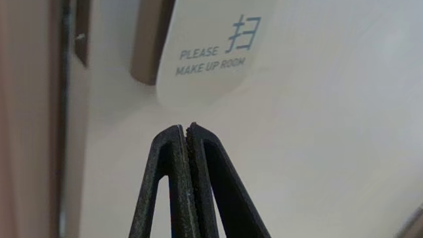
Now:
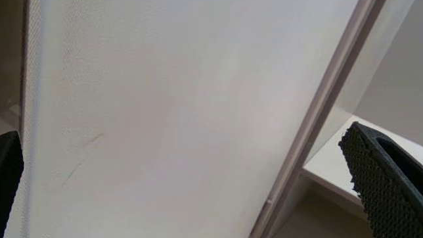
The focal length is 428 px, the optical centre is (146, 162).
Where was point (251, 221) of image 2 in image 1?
[399, 223]
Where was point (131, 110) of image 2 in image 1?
[295, 56]
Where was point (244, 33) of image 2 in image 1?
[409, 18]
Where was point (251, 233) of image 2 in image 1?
[398, 237]
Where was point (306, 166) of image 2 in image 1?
out of view
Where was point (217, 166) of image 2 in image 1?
[365, 138]
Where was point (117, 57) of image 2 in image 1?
[292, 14]
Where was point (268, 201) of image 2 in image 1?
out of view
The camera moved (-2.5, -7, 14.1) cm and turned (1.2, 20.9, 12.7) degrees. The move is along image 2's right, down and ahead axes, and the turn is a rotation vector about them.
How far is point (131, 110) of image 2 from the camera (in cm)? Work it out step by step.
In image 1: (295, 56)
Lens distortion: small
Without the rotation = (295, 56) rotated by (-1.2, -20.9, -12.7) degrees = (110, 58)
Parallax in y = 58 - 110 = -52 px
Pixels from centre = 58 - 162 = -104 px
Depth = (focal length * move down - pixels from centre * move ahead) / parallax = (428 * (-7) - (-104) * 14.1) / (-52) = (-2996 - (-1466.4)) / (-52) = -1529.6 / (-52) = 29.4 cm
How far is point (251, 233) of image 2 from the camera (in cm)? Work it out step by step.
In image 1: (398, 237)
Lens distortion: small
Without the rotation = (398, 237) rotated by (-1.2, -20.9, -12.7) degrees = (229, 202)
Parallax in y = 202 - 233 = -31 px
Pixels from centre = 202 - 162 = 40 px
Depth = (focal length * move down - pixels from centre * move ahead) / parallax = (428 * (-7) - 40 * 14.1) / (-31) = (-2996 - 564) / (-31) = -3560 / (-31) = 114.8 cm
